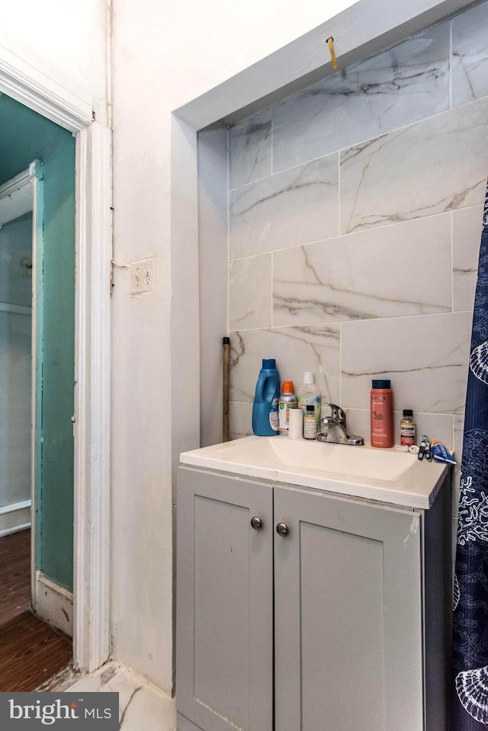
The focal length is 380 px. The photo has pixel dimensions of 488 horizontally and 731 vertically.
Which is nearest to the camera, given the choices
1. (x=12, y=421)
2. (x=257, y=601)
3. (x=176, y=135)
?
(x=257, y=601)

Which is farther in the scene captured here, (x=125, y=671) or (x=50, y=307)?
(x=50, y=307)

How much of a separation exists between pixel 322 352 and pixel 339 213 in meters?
0.45

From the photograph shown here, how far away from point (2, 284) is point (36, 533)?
162cm

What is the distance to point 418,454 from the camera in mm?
1010

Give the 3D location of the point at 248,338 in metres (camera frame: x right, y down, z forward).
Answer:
(0.02, -0.10, 1.44)

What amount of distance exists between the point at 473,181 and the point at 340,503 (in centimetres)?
89

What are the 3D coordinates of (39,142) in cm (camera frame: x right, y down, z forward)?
(-88, -96, 164)

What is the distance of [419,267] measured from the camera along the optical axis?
107 centimetres

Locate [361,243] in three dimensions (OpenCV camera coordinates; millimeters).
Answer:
(364, -377, 1174)

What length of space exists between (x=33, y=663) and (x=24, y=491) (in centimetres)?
141

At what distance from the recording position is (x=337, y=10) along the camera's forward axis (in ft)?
2.84

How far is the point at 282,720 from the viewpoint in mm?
845

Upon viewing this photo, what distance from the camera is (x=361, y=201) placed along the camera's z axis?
1.18m

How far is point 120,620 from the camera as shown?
1.29 meters

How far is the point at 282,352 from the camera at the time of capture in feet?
4.45

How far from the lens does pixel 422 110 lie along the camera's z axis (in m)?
1.07

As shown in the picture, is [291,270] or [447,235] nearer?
[447,235]

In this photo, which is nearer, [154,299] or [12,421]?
[154,299]

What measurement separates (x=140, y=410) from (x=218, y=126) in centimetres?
111

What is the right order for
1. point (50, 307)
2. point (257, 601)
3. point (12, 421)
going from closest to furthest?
point (257, 601)
point (50, 307)
point (12, 421)

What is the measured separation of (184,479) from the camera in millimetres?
1029

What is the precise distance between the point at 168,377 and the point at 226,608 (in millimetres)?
635
